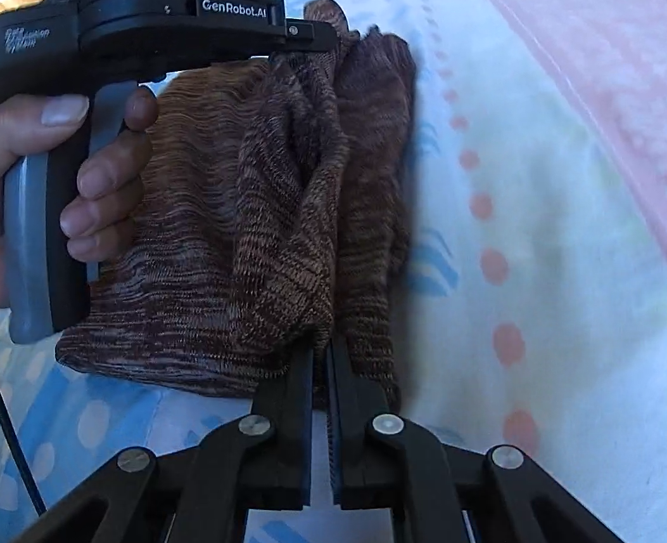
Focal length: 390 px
estimated depth of the point at (327, 301) (cm) = 11
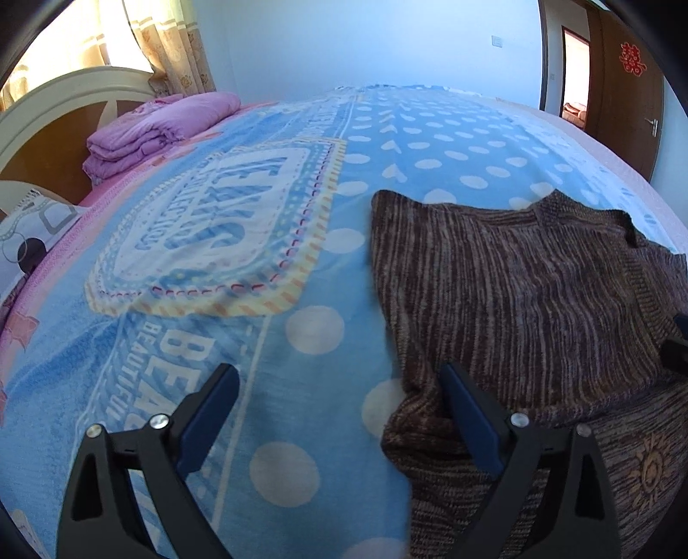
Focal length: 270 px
estimated depth of the brown knitted sweater at (538, 293) (cm) = 12
